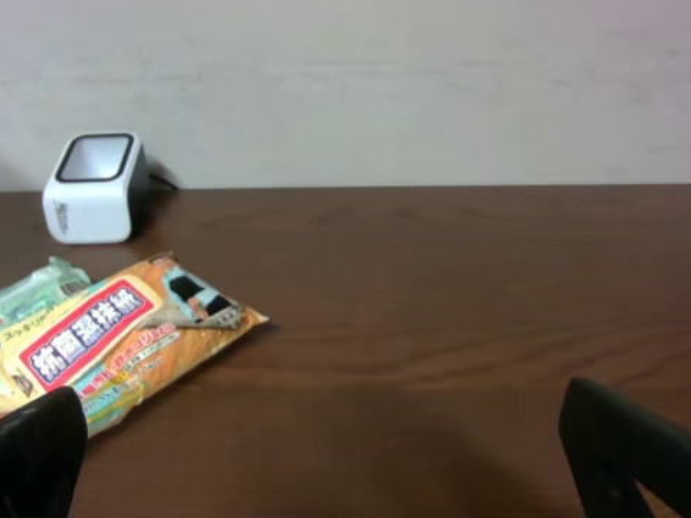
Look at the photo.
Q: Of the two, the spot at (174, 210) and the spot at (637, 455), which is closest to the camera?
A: In this photo, of the spot at (174, 210) and the spot at (637, 455), the one closer to the camera is the spot at (637, 455).
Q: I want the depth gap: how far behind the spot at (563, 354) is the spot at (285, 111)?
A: Compared with the spot at (563, 354), the spot at (285, 111) is farther from the lens by 8.3 inches.
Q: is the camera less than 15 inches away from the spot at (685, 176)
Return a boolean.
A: False
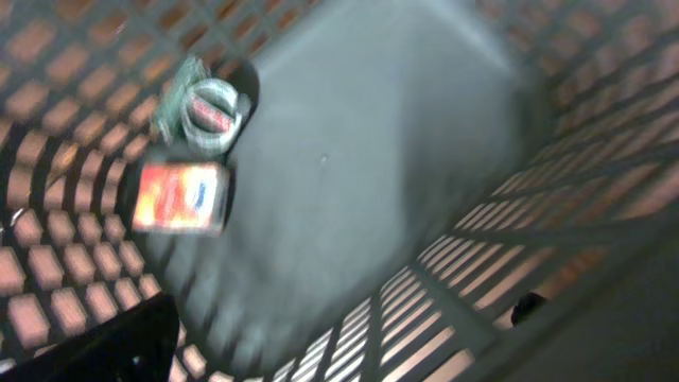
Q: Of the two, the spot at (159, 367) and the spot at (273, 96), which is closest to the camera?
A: In this photo, of the spot at (159, 367) and the spot at (273, 96), the one closer to the camera is the spot at (159, 367).
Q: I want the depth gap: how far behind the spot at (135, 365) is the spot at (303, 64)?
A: Compared with the spot at (135, 365), the spot at (303, 64) is farther from the lens by 7.6 inches.
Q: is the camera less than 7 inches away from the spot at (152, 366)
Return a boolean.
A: True
